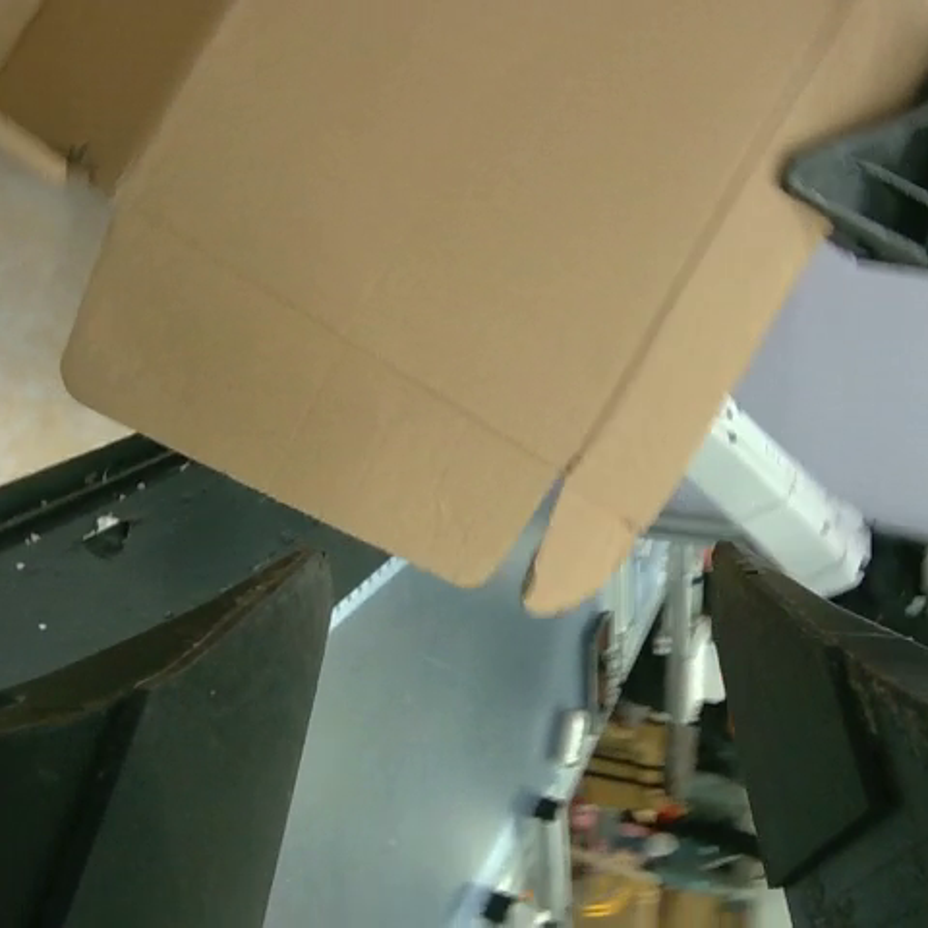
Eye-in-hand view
* **the brown corrugated cardboard box at pixel (x=449, y=260) left or right of hand:** left
* **the brown corrugated cardboard box at pixel (x=449, y=260) approach depth from fingertips:** 14 cm
